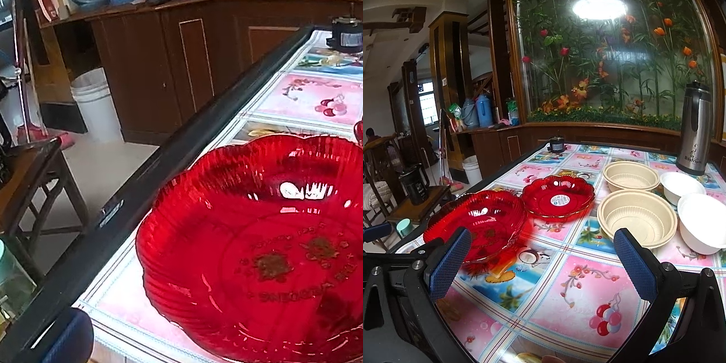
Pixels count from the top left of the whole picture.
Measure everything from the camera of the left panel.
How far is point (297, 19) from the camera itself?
4.135 ft

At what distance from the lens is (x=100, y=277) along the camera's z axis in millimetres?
269

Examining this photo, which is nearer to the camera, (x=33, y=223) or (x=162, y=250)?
(x=162, y=250)

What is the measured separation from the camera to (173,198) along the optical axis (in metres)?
0.280

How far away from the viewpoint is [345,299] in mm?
207

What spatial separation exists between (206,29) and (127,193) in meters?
1.298

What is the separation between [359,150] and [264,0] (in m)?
1.235

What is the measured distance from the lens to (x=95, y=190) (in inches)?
65.85

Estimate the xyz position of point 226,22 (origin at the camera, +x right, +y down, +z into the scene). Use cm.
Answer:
(17.2, -68.4, 142.9)

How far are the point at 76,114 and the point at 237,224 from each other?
2009 millimetres

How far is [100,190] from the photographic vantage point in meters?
1.665

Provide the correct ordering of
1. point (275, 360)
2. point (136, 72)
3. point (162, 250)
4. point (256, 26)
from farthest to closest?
point (136, 72)
point (256, 26)
point (162, 250)
point (275, 360)

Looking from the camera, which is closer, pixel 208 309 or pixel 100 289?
pixel 208 309

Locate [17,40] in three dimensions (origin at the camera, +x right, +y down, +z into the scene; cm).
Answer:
(-99.0, -82.3, 184.7)

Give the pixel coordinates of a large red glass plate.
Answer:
[294, 254]

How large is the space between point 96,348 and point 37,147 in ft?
3.218

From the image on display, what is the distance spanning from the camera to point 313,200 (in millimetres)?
283

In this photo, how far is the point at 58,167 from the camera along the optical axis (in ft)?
3.661
